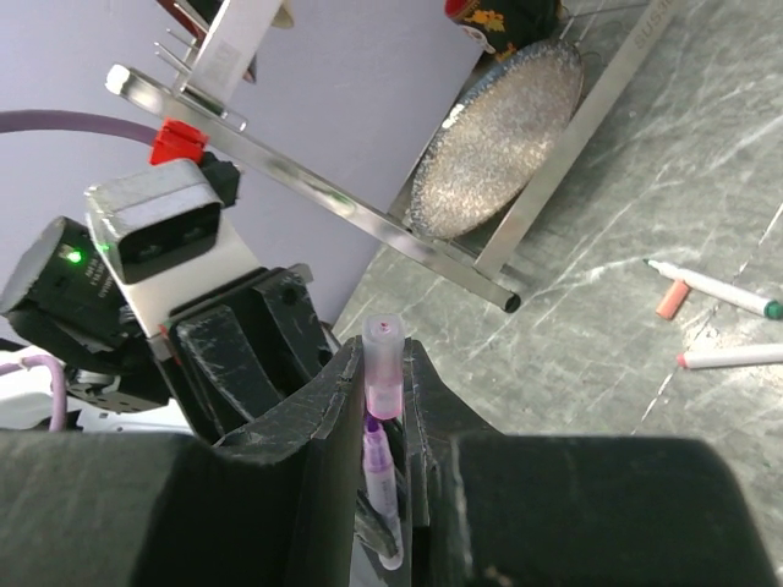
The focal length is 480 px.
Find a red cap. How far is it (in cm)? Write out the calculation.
Position in the image: (671, 299)
Opposite edges: (662, 317), (683, 282)
Size in the image = √((683 - 662)² + (317 - 282)²) = 41 px
Physical size ≈ 3.2 cm
Distance = focal length · physical size / size in the image = 480 · 3.2 / 41 = 37.5 cm
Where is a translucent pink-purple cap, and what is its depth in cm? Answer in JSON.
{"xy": [383, 374], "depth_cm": 14.2}
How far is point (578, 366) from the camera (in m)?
0.437
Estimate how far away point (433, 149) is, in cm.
69.7
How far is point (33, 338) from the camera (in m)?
0.237
